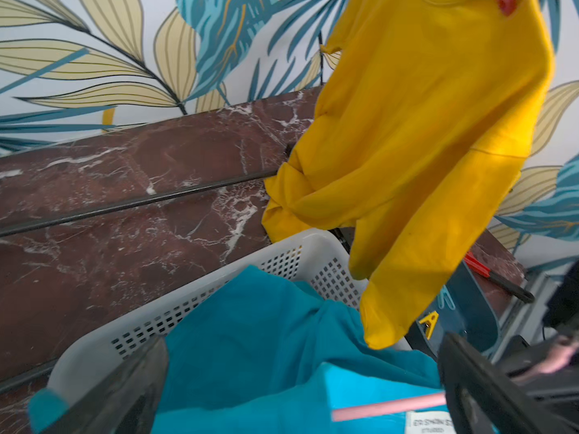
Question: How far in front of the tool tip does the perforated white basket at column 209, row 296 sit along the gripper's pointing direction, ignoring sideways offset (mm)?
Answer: 169 millimeters.

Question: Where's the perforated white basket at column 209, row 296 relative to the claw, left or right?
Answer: Left.

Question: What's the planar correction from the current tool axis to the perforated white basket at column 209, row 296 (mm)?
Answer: 109 millimeters left and 160 millimeters down.

